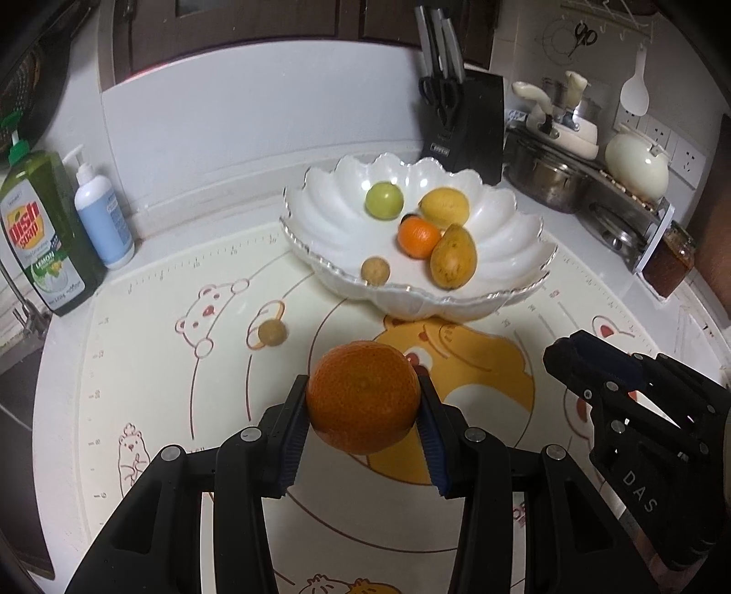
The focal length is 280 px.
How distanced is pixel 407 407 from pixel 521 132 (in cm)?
61.9

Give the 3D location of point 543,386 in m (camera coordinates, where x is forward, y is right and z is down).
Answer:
(0.209, 0.163, 0.069)

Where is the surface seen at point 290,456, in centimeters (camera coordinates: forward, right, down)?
(7.8, -2.2, 4.6)

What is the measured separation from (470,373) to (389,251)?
159mm

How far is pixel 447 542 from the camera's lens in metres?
0.130

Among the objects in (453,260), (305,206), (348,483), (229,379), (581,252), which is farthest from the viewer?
(581,252)

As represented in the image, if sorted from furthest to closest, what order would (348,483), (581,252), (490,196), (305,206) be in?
(581,252) > (490,196) > (305,206) > (348,483)

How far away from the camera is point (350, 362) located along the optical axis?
0.100m

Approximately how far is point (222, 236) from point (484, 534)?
38.5 centimetres

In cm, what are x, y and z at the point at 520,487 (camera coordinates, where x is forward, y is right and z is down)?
(6.2, 4.8, 5.3)

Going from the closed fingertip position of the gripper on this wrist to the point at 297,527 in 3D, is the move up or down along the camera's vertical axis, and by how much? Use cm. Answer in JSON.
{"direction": "down", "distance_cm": 10.3}

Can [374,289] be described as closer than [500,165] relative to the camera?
Yes

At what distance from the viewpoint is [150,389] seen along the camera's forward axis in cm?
18.6

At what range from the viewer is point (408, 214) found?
1.032ft

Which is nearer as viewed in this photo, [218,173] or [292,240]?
[292,240]

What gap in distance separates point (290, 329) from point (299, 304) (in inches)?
1.19

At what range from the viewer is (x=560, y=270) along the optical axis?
0.327 meters

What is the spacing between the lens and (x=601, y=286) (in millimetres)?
314

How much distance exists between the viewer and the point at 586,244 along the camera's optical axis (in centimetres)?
39.4

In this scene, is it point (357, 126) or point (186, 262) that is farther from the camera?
point (357, 126)

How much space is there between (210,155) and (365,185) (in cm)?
23.6

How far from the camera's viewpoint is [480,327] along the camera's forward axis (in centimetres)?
25.2

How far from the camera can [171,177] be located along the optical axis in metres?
0.309

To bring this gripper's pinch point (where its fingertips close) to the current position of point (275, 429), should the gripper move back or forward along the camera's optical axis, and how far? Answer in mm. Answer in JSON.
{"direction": "back", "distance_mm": 49}

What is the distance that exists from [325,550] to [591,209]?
2.242 ft

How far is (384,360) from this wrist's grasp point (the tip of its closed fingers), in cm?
3.4

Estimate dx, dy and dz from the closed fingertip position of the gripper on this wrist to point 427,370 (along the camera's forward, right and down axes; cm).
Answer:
(8.5, 5.2, 1.3)
